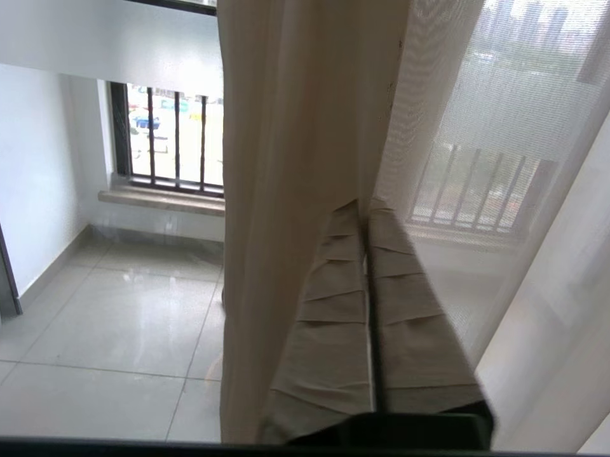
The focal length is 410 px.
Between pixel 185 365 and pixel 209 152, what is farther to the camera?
pixel 209 152

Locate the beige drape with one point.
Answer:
(275, 159)

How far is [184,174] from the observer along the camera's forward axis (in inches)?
84.76

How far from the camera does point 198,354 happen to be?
162.7cm

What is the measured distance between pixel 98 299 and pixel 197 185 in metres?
0.730

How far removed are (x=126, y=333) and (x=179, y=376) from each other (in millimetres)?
307

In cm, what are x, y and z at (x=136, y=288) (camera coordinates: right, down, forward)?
(-75.3, 27.1, 190.0)

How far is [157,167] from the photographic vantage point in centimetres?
214.0

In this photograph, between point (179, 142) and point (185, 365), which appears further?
point (179, 142)

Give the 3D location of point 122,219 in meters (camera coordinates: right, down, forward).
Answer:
(-0.924, -0.044, 2.156)

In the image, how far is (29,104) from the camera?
5.208 feet

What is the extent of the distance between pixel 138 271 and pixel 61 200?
45.7cm

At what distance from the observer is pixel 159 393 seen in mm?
1464

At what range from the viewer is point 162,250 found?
2.169 metres

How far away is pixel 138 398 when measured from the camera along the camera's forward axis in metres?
1.434

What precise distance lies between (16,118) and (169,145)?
0.668 m

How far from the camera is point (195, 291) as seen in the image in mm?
1942
